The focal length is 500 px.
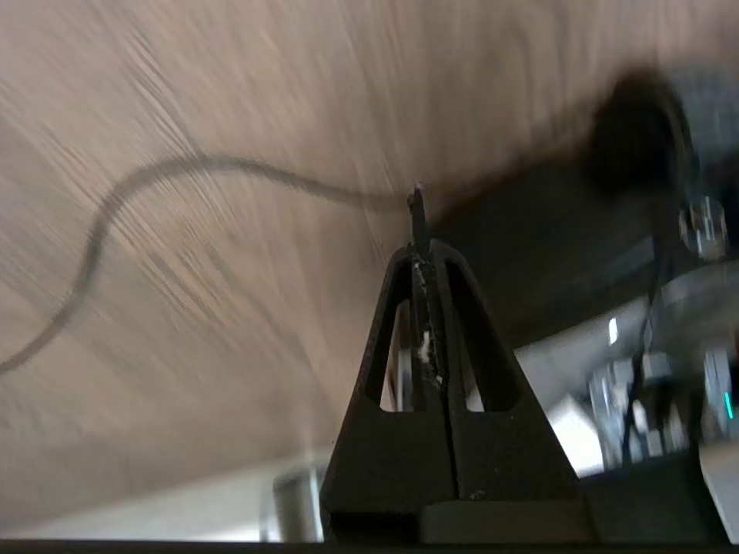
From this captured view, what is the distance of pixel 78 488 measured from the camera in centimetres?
99.0

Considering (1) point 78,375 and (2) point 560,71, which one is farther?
(1) point 78,375

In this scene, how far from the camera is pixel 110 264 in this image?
0.535 m

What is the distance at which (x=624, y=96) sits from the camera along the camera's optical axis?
0.465 meters

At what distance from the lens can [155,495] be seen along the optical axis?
1.110 metres

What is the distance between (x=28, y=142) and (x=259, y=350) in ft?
1.301

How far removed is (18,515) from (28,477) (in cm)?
22.9

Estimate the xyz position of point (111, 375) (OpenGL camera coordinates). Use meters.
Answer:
(-0.357, -0.136, -0.699)

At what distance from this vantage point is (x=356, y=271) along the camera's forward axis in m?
0.624

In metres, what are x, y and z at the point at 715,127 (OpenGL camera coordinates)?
(0.272, 0.117, -0.384)

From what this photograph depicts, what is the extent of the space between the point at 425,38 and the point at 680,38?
0.817 feet

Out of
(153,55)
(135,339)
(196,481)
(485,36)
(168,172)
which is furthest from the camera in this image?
(196,481)

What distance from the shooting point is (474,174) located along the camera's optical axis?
53.6 centimetres

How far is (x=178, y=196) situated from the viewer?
0.480 meters

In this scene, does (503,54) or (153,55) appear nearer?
(153,55)

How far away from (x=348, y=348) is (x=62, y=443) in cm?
50.4

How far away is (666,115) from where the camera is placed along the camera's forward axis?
402 mm

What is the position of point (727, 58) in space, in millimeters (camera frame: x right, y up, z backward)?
(354, 217, -484)

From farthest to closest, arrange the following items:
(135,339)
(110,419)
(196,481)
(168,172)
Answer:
1. (196,481)
2. (110,419)
3. (135,339)
4. (168,172)

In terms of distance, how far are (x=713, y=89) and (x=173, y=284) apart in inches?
21.84

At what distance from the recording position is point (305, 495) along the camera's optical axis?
3.877ft

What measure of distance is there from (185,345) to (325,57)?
1.436 feet

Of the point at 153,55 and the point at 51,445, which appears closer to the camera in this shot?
the point at 153,55
